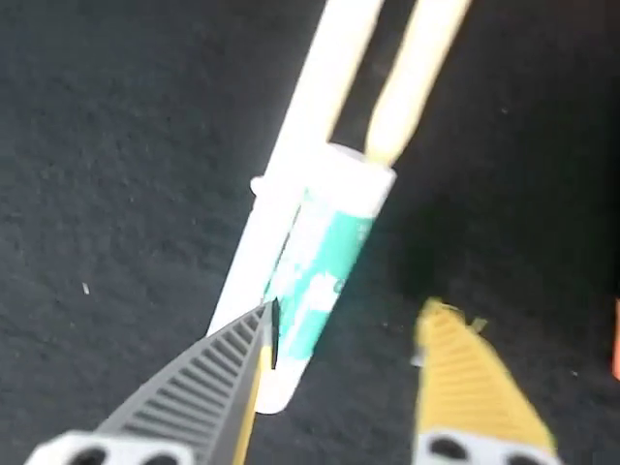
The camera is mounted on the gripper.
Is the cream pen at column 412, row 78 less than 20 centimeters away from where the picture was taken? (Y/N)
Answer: Y
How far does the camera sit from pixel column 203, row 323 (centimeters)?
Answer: About 14.4 centimeters from the camera.
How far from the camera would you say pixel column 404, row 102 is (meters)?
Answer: Roughly 0.115 meters.
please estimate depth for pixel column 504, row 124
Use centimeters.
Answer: Maybe 11.4 centimeters.
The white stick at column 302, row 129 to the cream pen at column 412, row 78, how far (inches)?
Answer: Straight line: 1.2 inches.
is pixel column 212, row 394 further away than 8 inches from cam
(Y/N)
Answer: N
